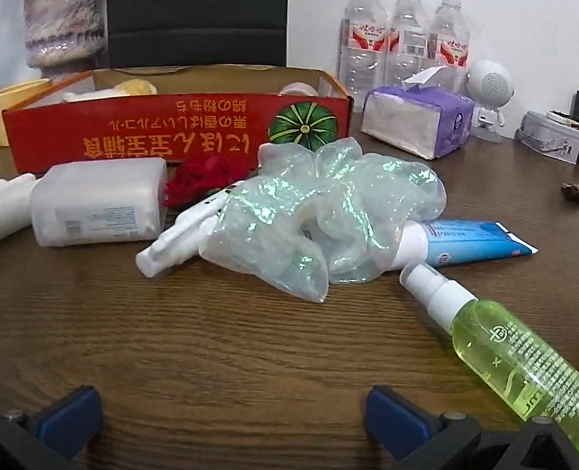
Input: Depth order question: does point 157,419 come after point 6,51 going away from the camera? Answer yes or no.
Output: no
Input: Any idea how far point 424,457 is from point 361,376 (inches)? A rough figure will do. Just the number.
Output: 4
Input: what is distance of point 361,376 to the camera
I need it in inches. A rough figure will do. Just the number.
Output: 6
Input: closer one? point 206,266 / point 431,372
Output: point 431,372
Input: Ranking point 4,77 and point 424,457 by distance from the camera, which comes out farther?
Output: point 4,77
